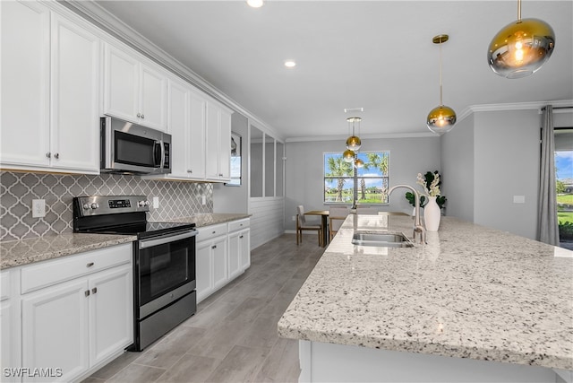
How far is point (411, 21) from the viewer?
102 inches

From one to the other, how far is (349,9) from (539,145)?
14.9 ft

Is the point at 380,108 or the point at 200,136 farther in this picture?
the point at 380,108

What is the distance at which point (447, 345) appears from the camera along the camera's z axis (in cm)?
65

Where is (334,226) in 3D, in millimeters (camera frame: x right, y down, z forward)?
(943, 687, 5914)

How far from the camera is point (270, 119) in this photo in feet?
20.3

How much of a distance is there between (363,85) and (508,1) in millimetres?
1954

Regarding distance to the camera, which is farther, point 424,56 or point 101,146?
point 424,56

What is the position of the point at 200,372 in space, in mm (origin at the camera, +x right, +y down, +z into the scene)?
(-559, 1170, 1944)

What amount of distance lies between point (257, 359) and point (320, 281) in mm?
1385

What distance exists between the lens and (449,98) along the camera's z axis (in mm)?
4715

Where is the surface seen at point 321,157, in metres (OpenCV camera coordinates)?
(0.95, -0.92, 8.11)

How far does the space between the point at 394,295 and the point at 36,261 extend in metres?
1.68

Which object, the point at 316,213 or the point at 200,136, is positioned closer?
the point at 200,136

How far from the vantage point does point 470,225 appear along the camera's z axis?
2.81 m

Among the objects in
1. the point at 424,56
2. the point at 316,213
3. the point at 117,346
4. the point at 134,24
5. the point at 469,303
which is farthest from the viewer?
the point at 316,213

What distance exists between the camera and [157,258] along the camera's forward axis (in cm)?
232

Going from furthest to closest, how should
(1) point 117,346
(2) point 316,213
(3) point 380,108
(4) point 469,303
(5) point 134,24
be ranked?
(2) point 316,213 > (3) point 380,108 > (5) point 134,24 > (1) point 117,346 > (4) point 469,303

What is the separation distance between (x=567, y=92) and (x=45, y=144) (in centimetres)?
626

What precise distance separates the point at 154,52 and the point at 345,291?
3.12m

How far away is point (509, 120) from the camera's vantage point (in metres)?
5.07

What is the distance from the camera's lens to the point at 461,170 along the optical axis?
589 cm

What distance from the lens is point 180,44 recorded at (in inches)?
117
